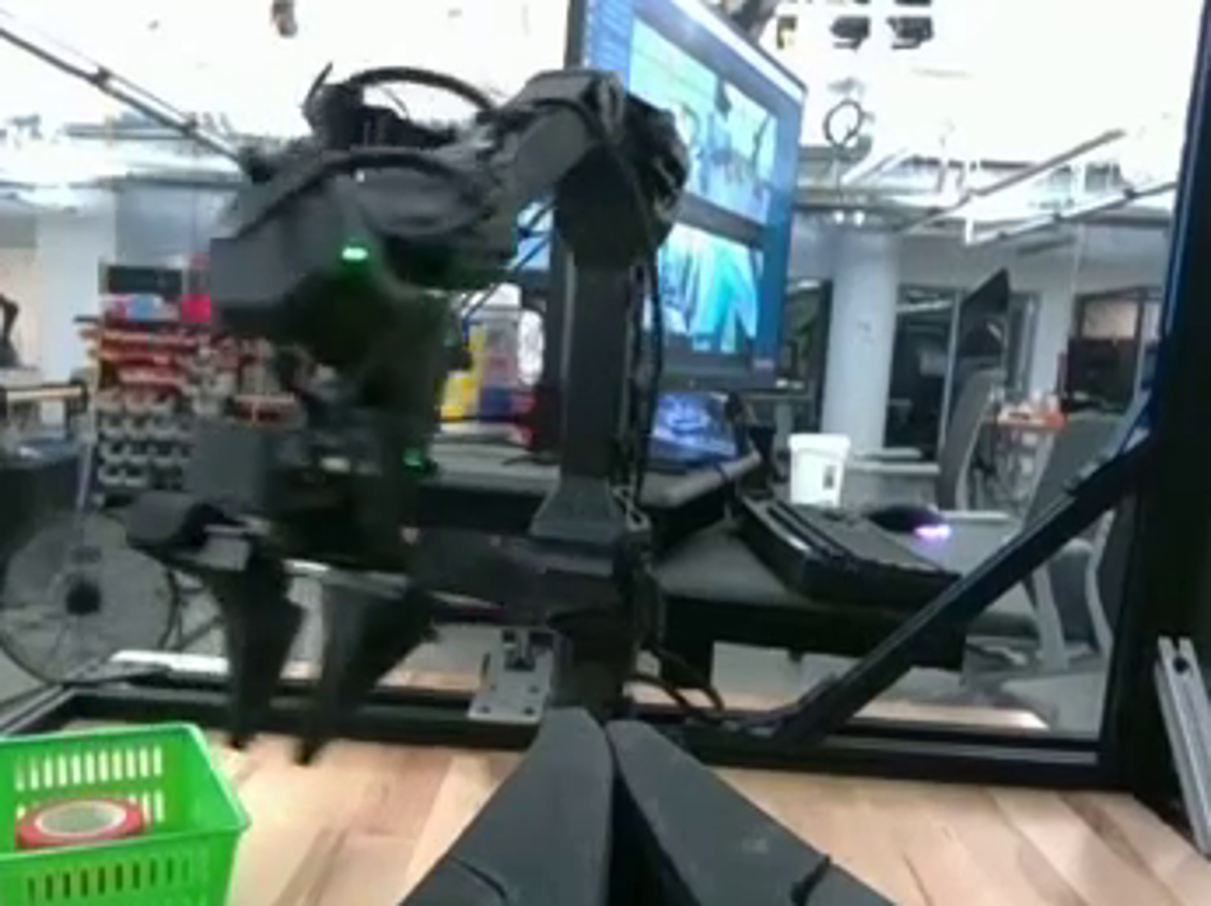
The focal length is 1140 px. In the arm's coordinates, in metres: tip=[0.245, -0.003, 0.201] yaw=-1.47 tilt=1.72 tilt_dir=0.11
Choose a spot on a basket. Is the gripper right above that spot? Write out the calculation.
Basket: pixel (127, 893)
Going straight down, the gripper lands: below the picture
Gap right in the picture: about -0.161 m
Gap up in the picture: about 0.336 m
Picture right, in the arm's axes = (cos(yaw), sin(yaw)) = (cos(-1.47), sin(-1.47)) = (0.101, -0.995)
Picture up, in the arm's axes = (-sin(yaw), cos(yaw)) = (0.995, 0.101)
Move = gap right * picture right + gap up * picture up = -0.161 * (0.101, -0.995) + 0.336 * (0.995, 0.101) = (0.318, 0.194) m
Goal = tip + move = (0.245, -0.003) + (0.318, 0.194) = (0.563, 0.191) m
Distance to move = sqrt(0.318^2 + 0.194^2) = 0.373 m
Lined up (within 0.02 m)? 0.373 >= 0.02, so no
